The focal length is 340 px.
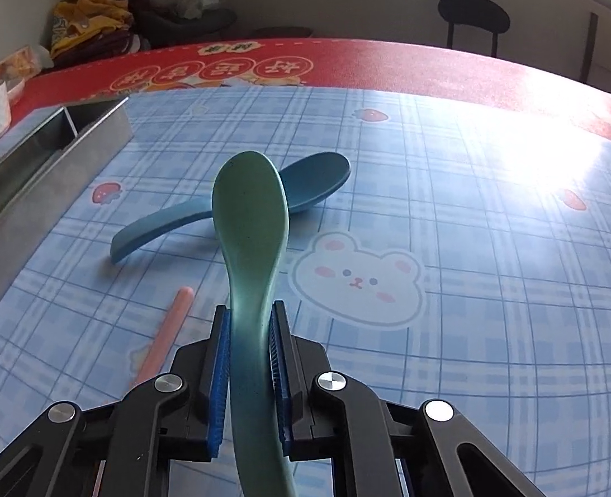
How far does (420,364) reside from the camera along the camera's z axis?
136 millimetres

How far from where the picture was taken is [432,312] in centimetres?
15.3

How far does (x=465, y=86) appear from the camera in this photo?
32.7cm

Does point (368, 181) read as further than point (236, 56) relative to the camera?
No

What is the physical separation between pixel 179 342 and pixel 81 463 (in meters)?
0.091

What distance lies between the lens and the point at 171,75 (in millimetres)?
388

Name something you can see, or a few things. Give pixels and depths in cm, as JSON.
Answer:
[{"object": "table", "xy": [506, 311], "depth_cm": 15.0}, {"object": "green spoon", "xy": [252, 221], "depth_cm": 13.4}]

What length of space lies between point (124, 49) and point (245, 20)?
1.739ft

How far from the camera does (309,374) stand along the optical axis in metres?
0.085

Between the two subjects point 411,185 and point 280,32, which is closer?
point 411,185

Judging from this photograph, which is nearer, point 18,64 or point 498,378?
point 498,378

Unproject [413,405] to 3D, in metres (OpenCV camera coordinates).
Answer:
(0.045, 0.062, 0.124)

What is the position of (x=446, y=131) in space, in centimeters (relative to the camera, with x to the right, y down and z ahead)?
(12.0, -9.4, 25.9)

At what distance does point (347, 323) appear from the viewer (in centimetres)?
15.1

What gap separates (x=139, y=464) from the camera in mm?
49

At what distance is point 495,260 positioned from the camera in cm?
17.0

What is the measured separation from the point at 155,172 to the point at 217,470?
0.673 ft

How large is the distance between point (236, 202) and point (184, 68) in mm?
367
